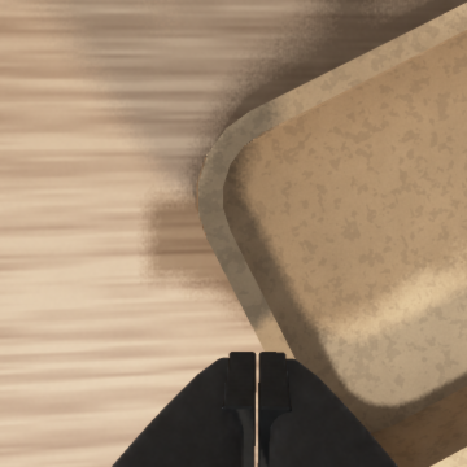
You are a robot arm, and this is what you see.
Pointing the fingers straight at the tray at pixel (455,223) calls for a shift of 6.7 centimeters to the right and 3.2 centimeters up.
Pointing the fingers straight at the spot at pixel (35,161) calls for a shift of 7.2 centimeters to the left and 5.3 centimeters up.
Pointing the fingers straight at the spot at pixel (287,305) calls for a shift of 1.0 centimeters to the right and 0.5 centimeters up.
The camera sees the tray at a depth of 21.9 centimeters.
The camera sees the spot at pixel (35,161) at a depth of 20.8 centimeters.
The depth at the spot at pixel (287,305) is 21.5 centimeters.
